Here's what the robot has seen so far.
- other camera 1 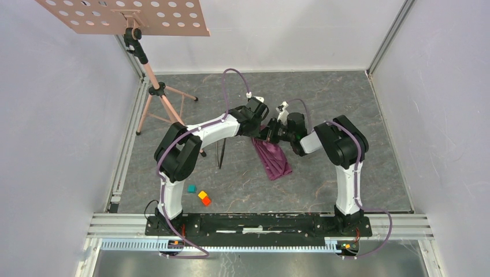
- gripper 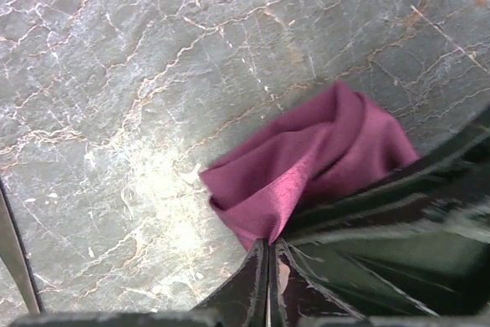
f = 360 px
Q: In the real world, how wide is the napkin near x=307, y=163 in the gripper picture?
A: 1.7 in
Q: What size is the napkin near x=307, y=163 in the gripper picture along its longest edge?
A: 3.3 in
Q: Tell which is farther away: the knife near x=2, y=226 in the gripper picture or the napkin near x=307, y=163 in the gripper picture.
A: the knife
